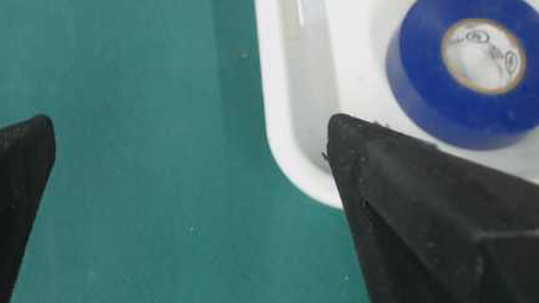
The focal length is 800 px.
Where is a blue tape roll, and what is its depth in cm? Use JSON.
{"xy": [464, 16], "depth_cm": 34.9}
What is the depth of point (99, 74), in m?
0.339
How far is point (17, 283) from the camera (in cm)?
29.7
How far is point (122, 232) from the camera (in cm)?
30.9
